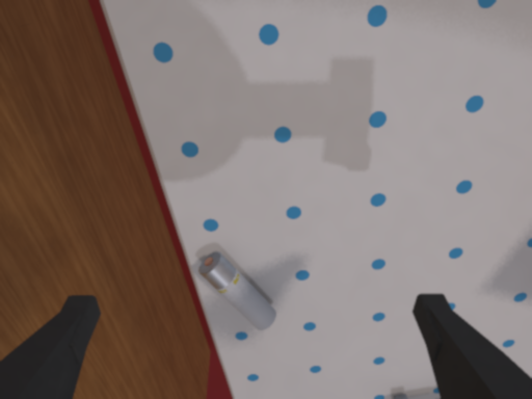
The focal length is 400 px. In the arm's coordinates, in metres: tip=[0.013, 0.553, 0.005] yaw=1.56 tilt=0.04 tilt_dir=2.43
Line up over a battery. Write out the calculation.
Battery: pixel (237, 290)
Spot straight below the gripper: (254, 207)
Gap right in the picture ≈ -0.009 m
Gap up in the picture ≈ -0.041 m
Picture right, in the arm's axes = (cos(yaw), sin(yaw)) = (cos(1.56), sin(1.56)) = (0.011, 1.000)
Picture up, in the arm's axes = (-sin(yaw), cos(yaw)) = (-1.000, 0.011)
Move = gap right · picture right + gap up · picture up = -0.009 · (0.011, 1.000) + (-0.041) · (-1.000, 0.011) = (0.041, -0.009) m
New position = tip + move = (0.013, 0.553) + (0.041, -0.009) = (0.054, 0.544) m
Length of the move = √(0.041² + (-0.009)²) = 0.042 m
Lined up before the move (within 0.02 m)? 0.042 ≥ 0.02, so no
